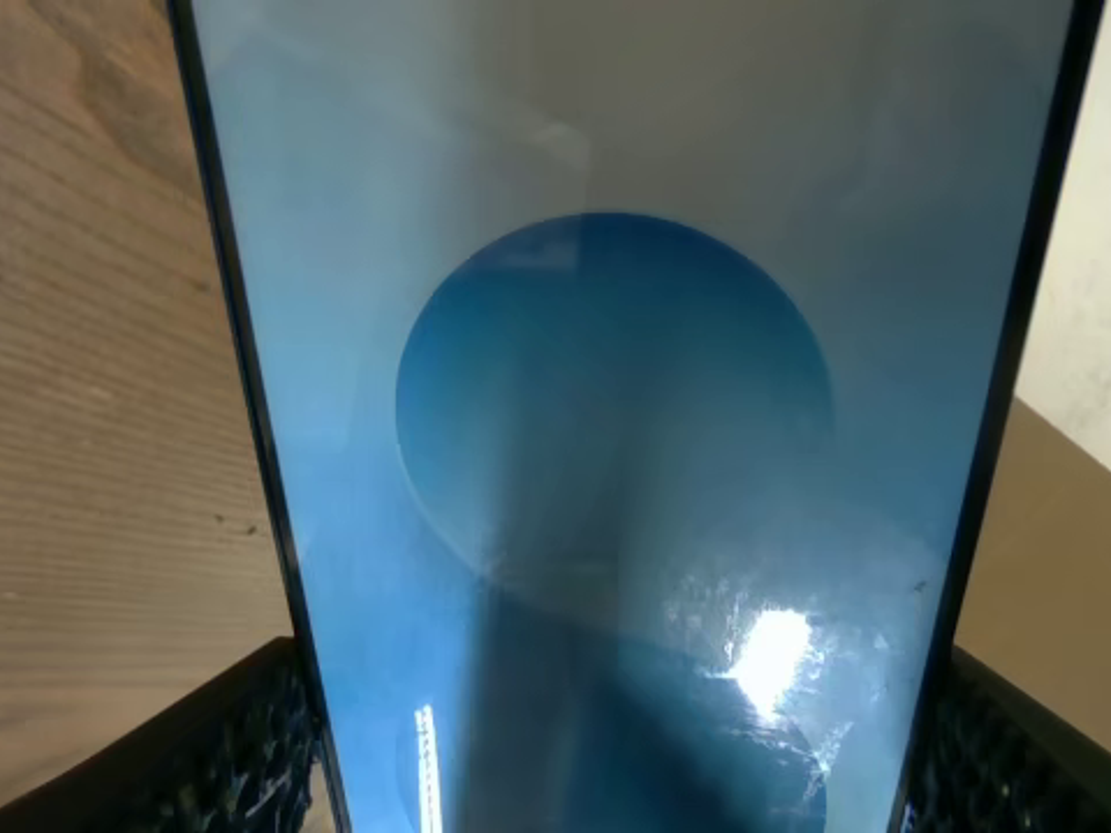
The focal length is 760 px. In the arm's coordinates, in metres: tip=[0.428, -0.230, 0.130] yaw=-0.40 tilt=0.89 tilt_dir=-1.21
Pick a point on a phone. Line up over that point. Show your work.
Phone: at (630, 232)
Going straight down, the gripper lands at: (616, 683)
Error right in the picture ≈ 0.021 m
Error up in the picture ≈ 0.048 m
Picture right, in the arm's axes = (cos(yaw), sin(yaw)) = (cos(-0.40), sin(-0.40)) = (0.921, -0.389)
Picture up, in the arm's axes = (-sin(yaw), cos(yaw)) = (0.389, 0.921)
Move = error right · picture right + error up · picture up = 0.021 · (0.921, -0.389) + 0.048 · (0.389, 0.921) = (0.038, 0.036) m
Goal = tip + move = (0.428, -0.230) + (0.038, 0.036) = (0.466, -0.194) m
Distance to move = √(0.038² + 0.036²) = 0.052 m
Lined up before moving (within 0.02 m)? 0.052 ≥ 0.02, so no
